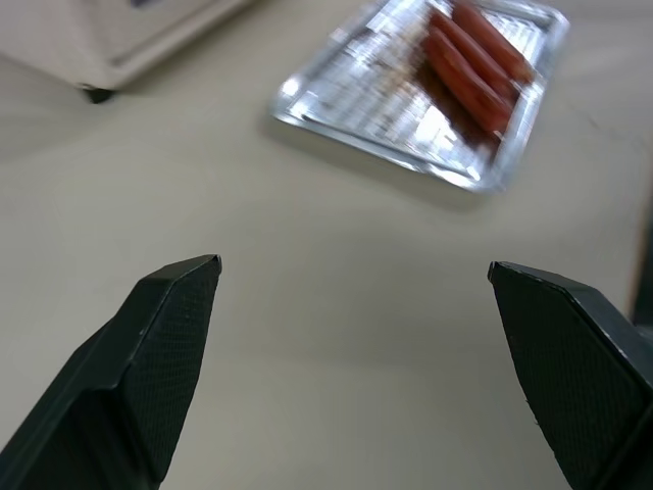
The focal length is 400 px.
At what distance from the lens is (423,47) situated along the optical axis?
30.2 cm

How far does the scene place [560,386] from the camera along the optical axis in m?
0.072

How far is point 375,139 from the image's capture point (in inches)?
10.10

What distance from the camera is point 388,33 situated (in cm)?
32.5

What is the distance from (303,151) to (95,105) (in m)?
0.157

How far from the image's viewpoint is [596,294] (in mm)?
72

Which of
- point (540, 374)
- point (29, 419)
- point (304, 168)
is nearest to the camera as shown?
point (29, 419)

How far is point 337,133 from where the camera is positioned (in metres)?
0.260

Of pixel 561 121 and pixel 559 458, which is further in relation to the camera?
pixel 561 121

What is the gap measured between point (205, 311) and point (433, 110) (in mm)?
232

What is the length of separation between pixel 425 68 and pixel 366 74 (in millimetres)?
45

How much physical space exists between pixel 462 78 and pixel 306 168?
126mm

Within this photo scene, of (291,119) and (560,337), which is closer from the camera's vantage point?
(560,337)

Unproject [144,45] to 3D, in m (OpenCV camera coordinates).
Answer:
(-0.123, -0.136, 0.269)

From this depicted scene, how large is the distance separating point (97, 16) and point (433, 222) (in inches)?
8.94

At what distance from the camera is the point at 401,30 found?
32.7 cm

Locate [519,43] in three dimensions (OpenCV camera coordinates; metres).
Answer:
(0.153, -0.161, 0.315)

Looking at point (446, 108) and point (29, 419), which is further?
point (446, 108)

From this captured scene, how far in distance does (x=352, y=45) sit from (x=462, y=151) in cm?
13.6

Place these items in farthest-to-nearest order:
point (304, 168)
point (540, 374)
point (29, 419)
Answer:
point (304, 168), point (540, 374), point (29, 419)

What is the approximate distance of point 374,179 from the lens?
0.238 meters

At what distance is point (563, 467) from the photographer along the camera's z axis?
0.231 ft

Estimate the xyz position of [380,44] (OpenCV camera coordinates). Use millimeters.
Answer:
(42, -160, 317)
